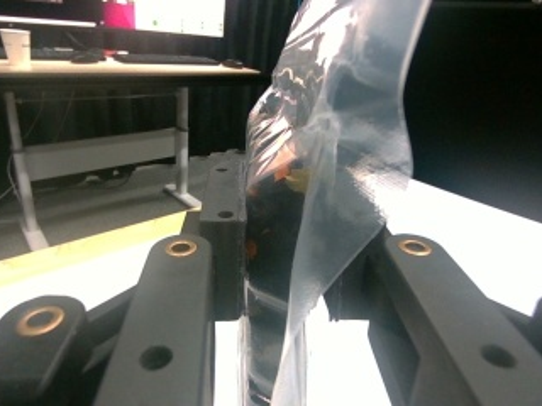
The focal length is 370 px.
Give the pixel coordinates of a desk. Answer: 90,71
Give me the depth of the point at 66,161. Give it in centimeters. Answer: 161.8
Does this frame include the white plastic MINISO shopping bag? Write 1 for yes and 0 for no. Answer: 0
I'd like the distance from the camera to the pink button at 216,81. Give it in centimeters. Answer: Not in frame
Which one is less deep in the scene, the point at 46,188 or the point at 493,273? Answer: point at 493,273
